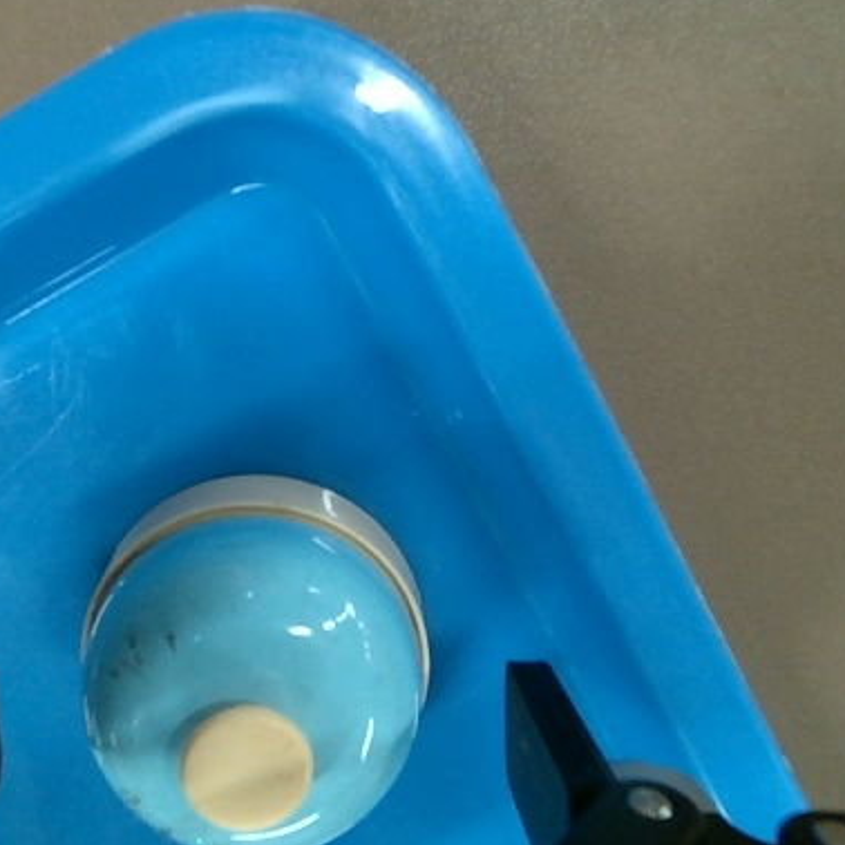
Q1. How far do I need to slide sideways to line up with the blue bell at x=255, y=698?
A1. The off-center distance of the blue bell at x=255, y=698 from the gripper centerline is 0.3 cm right.

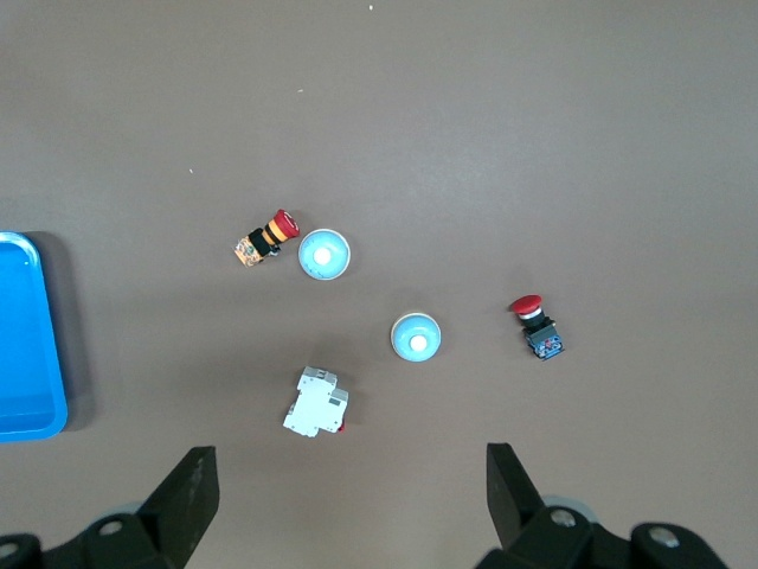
Q2. How far do I need to slide sideways to line up with the breaker at x=315, y=402?
A2. The off-center distance of the breaker at x=315, y=402 from the gripper centerline is 6.8 cm left.

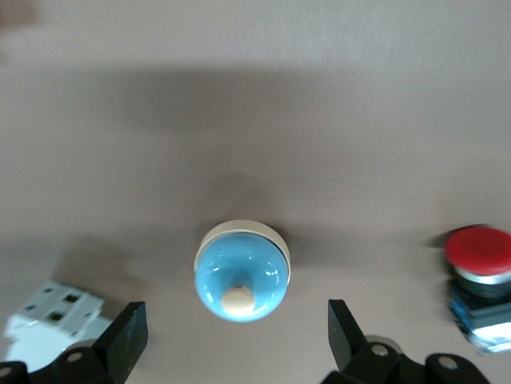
Q3. How far do I need to slide sideways to line up with the white breaker at x=52, y=320?
A3. The off-center distance of the white breaker at x=52, y=320 from the gripper centerline is 12.5 cm left.

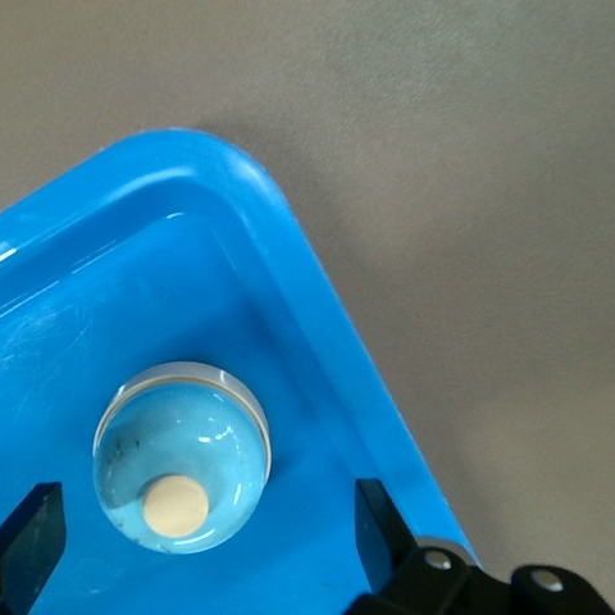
Q4. How far do I need to slide sideways to line up with the blue tray at x=251, y=206?
A4. The off-center distance of the blue tray at x=251, y=206 from the gripper centerline is 1.4 cm right.

